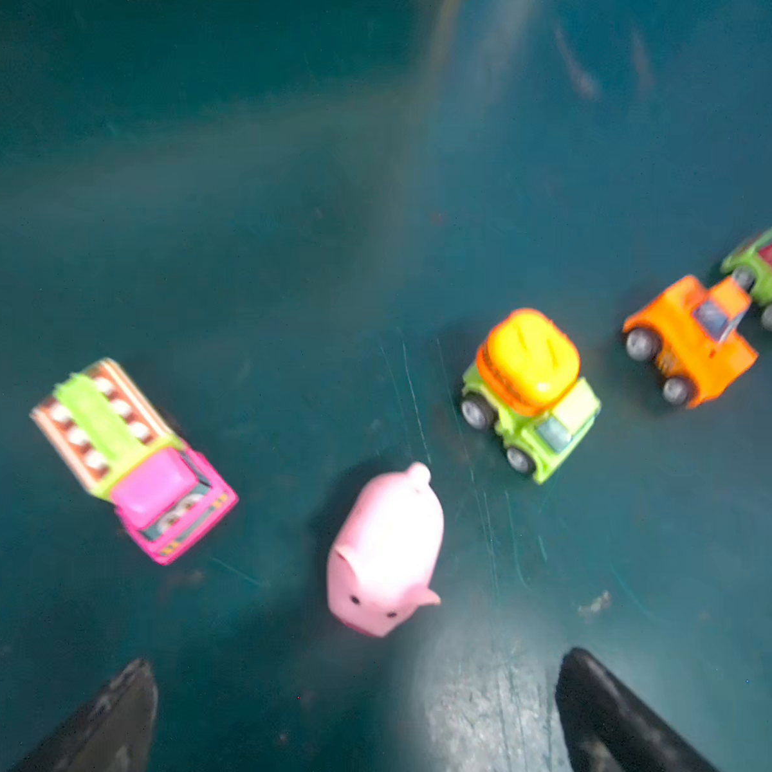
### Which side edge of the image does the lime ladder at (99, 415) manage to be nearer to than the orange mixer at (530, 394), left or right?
Left.

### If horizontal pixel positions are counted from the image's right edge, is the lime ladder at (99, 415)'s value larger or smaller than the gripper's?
Larger.

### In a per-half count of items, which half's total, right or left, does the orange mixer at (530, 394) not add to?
Left.

